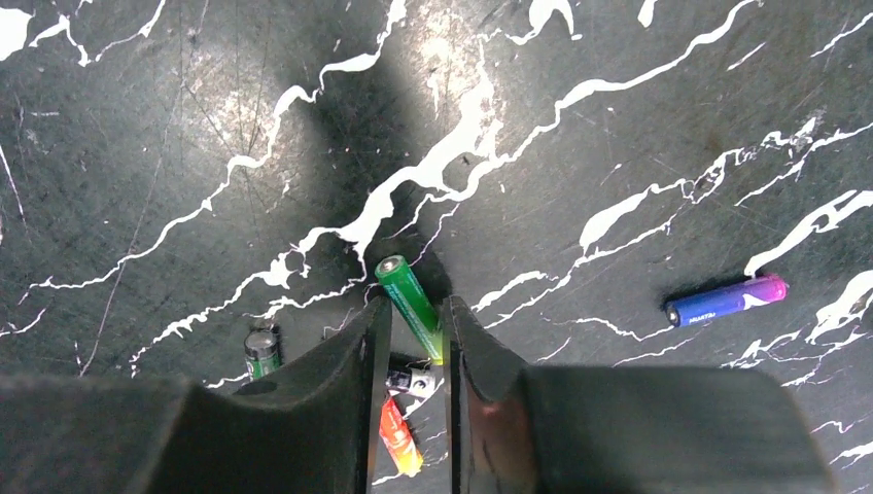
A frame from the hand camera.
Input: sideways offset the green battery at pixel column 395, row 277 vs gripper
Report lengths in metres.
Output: left: 0.005 metres
